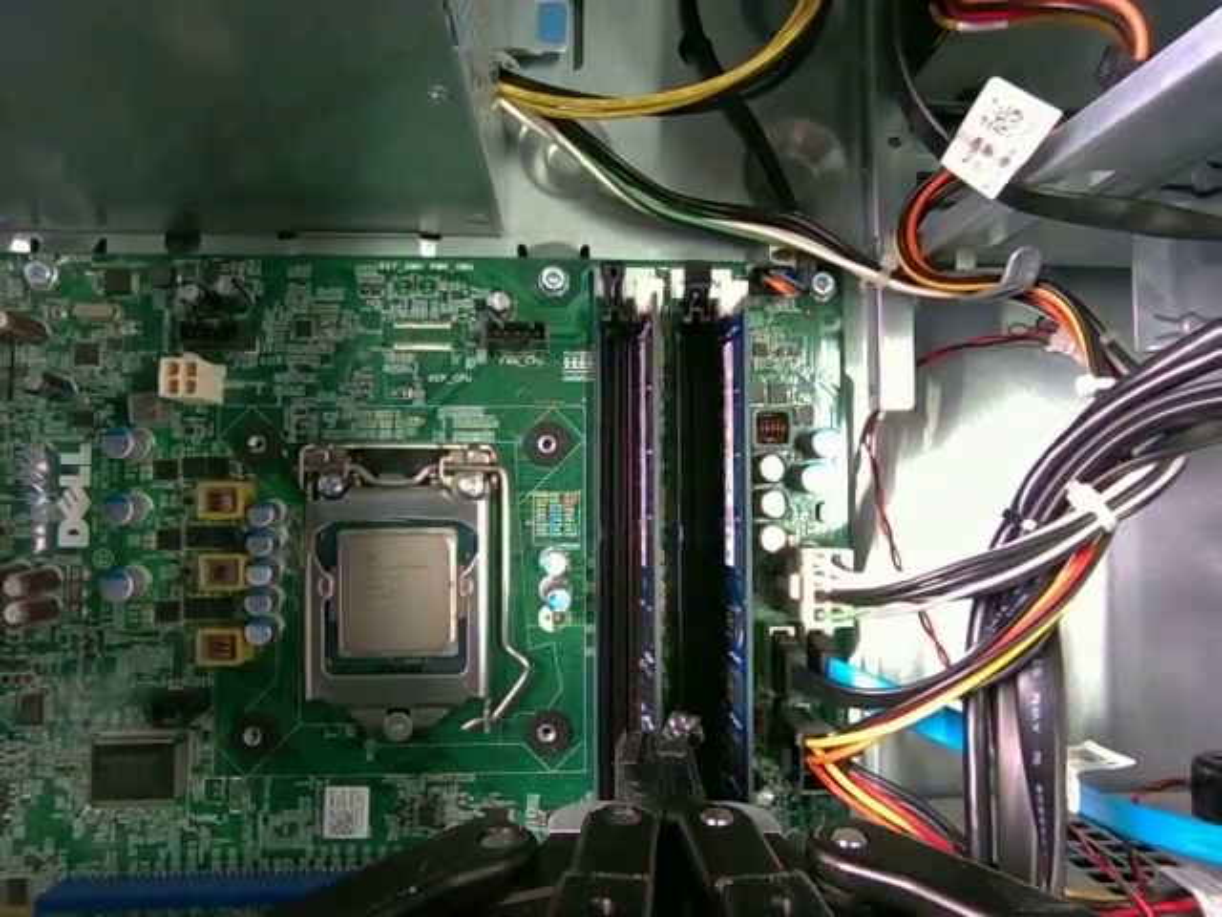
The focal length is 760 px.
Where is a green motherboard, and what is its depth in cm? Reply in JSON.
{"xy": [191, 383], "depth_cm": 18.8}
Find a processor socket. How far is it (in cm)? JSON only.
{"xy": [403, 583], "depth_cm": 19.2}
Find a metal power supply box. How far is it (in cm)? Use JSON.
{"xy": [231, 115], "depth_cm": 14.3}
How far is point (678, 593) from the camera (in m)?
0.198
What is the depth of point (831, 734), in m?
0.171
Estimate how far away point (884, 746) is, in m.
0.215
